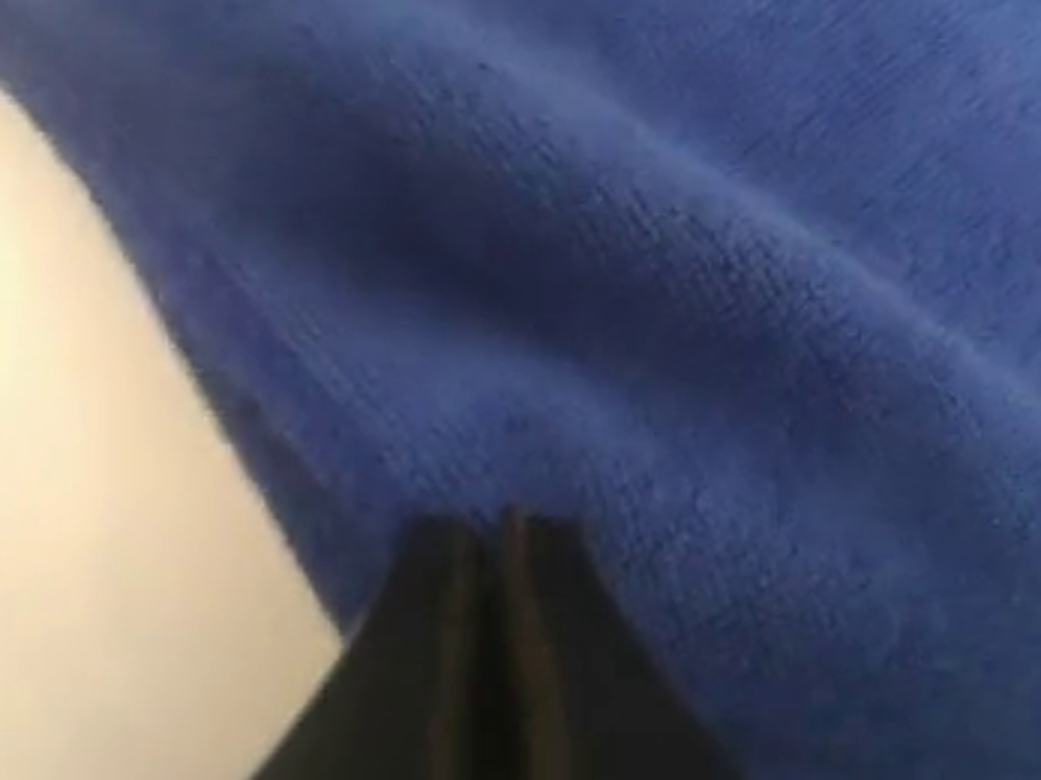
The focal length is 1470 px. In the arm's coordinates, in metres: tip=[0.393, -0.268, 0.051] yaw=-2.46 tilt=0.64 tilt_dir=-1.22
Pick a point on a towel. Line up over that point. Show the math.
Towel: pixel (862, 31)
Spot straight below the gripper: (486, 627)
Gap right in the picture ≈ 0.040 m
Gap up in the picture ≈ 0.058 m
Picture right, in the arm's axes = (cos(yaw), sin(yaw)) = (cos(-2.46), sin(-2.46)) = (-0.777, -0.630)
Picture up, in the arm's axes = (-sin(yaw), cos(yaw)) = (0.630, -0.777)
Move = gap right × picture right + gap up × picture up = 0.040 × (-0.777, -0.630) + 0.058 × (0.630, -0.777) = (0.005, -0.070) m
Target = tip + move = (0.393, -0.268) + (0.005, -0.070) = (0.398, -0.338) m
Length of the move = √(0.005² + (-0.070)²) = 0.070 m
Lined up before the move (within 0.02 m)? 0.070 ≥ 0.02, so no
